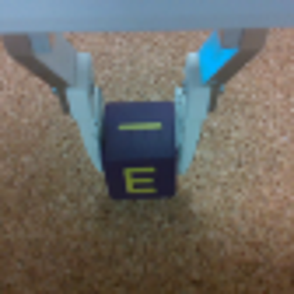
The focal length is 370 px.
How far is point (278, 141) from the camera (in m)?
0.235
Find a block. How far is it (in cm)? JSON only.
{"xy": [138, 152], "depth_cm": 17.3}
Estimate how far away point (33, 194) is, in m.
0.218
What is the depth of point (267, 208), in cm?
21.0
